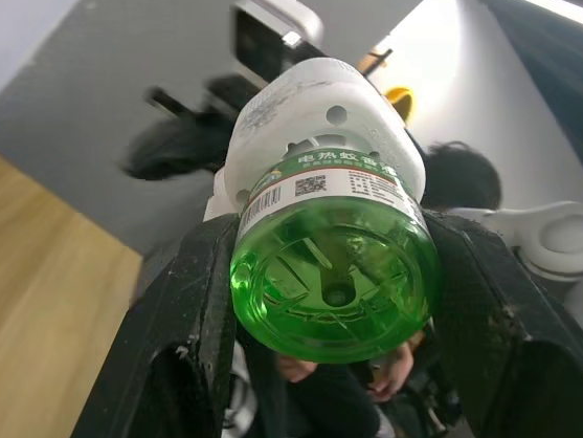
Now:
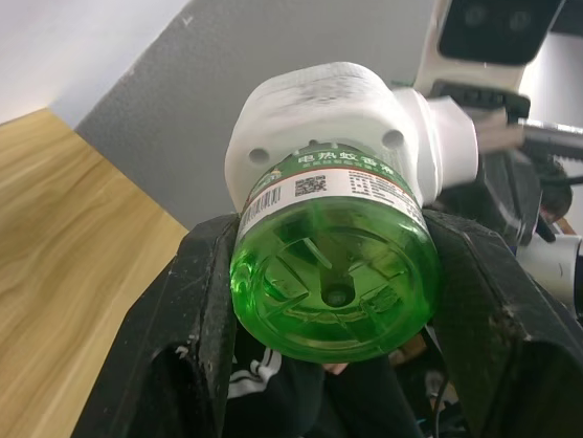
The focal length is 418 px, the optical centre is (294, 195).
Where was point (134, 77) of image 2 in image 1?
[35, 68]
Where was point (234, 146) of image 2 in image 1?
moved
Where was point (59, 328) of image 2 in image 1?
out of view
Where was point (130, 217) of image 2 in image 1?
[34, 220]
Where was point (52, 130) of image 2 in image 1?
out of view
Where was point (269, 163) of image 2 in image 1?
moved
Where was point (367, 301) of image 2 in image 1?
on the gripper
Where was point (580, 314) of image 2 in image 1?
hidden
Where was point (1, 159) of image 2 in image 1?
out of view
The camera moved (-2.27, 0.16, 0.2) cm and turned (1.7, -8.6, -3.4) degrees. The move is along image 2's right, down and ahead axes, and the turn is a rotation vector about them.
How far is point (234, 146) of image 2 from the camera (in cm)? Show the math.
In image 1: it moved, so can't triangulate
Depth by eye ≈ 11.1 cm
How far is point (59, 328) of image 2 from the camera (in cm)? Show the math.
In image 1: out of view, so can't triangulate
Depth by eye ≈ 32.2 cm
